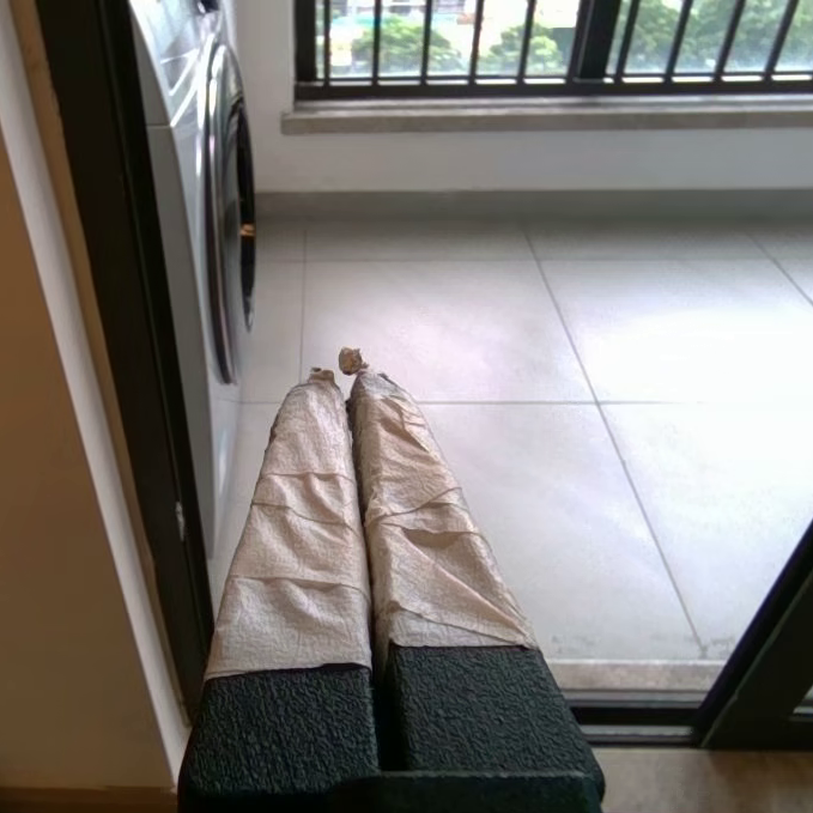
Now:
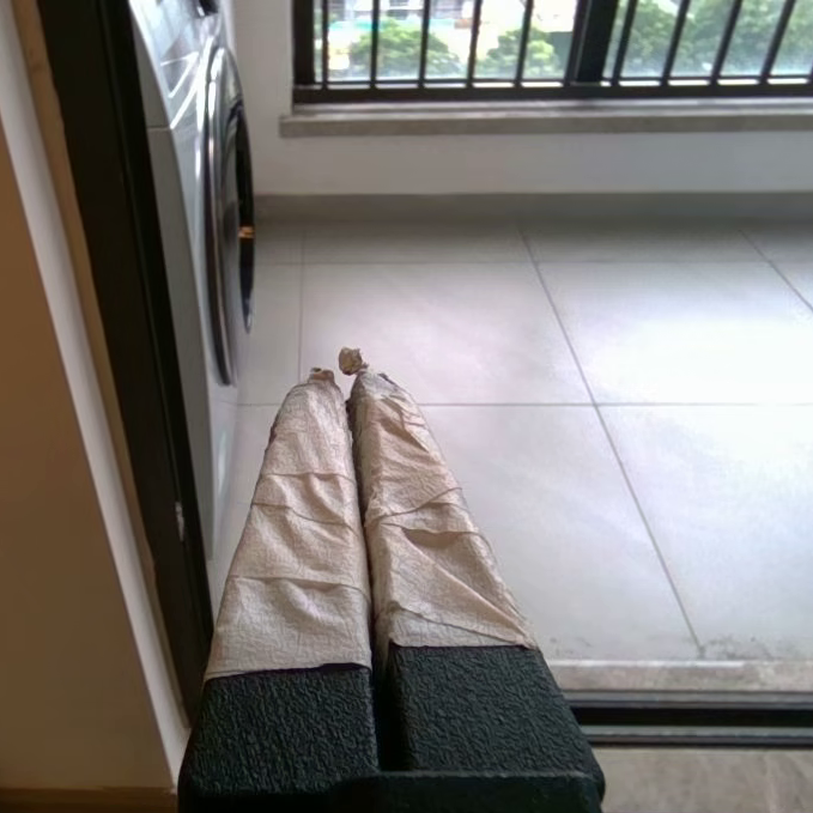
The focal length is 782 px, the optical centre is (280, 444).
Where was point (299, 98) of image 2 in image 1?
[301, 95]
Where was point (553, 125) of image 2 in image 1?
[556, 121]
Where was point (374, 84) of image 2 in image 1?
[376, 80]
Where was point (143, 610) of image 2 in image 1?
[143, 610]
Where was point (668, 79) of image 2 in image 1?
[672, 76]
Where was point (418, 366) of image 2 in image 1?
[420, 365]
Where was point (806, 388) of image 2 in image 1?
[809, 386]
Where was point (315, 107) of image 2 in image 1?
[317, 103]
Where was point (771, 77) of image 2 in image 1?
[775, 73]
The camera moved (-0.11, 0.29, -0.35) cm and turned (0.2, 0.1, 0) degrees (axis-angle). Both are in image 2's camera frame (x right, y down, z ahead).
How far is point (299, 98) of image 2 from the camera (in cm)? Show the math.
Match in image 1: (301, 95)
Lens distortion: small
With the camera's turn undone = (301, 95) rotated by (-0.2, -0.1, 0) degrees = (300, 98)
Shift in x = 300 - 299 = 1 px, too small to triangulate
Estimated depth ≈ 234.6 cm
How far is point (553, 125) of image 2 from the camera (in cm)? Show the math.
Match in image 1: (556, 121)
Lens distortion: small
With the camera's turn undone = (556, 121) rotated by (-0.2, -0.1, 0) degrees = (554, 124)
Shift in x = 554 - 553 = 1 px, too small to triangulate
Estimated depth ≈ 223.6 cm
